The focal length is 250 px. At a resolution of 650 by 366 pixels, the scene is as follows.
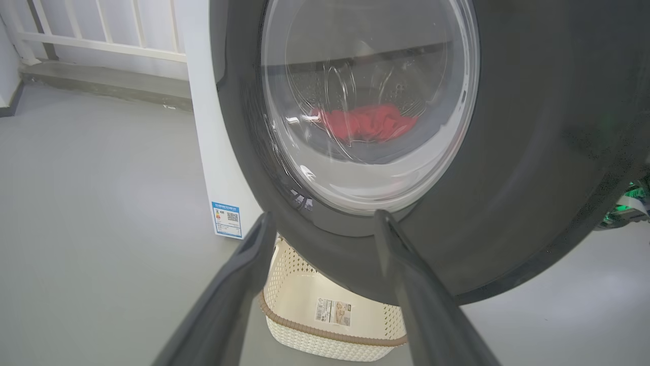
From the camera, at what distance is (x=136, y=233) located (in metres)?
0.666

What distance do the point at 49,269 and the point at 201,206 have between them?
14.65 inches

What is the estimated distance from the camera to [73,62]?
1.245 metres

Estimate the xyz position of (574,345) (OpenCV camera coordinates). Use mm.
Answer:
(657, 398, 616)

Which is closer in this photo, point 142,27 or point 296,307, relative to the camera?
point 296,307

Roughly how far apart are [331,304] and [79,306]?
0.538 metres

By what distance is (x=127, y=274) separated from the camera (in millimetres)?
572

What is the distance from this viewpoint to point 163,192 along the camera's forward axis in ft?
2.661

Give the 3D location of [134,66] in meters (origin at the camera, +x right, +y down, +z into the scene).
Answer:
(-0.986, -0.665, 1.249)

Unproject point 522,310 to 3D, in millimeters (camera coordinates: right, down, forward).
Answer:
(557, 328, 683)

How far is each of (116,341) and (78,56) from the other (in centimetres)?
153.8

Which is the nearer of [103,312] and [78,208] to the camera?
[103,312]

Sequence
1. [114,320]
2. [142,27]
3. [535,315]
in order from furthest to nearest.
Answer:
[142,27]
[535,315]
[114,320]

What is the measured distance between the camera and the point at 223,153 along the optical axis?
0.563 meters

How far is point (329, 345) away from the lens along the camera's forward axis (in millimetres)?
454

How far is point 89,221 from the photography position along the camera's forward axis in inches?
26.17

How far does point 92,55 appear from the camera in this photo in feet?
4.004

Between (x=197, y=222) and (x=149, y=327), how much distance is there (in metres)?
0.306

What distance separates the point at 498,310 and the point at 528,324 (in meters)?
0.083

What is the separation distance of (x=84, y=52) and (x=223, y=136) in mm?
1363

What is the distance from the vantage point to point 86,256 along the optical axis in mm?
586

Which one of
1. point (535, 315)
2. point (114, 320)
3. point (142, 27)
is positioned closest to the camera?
point (114, 320)
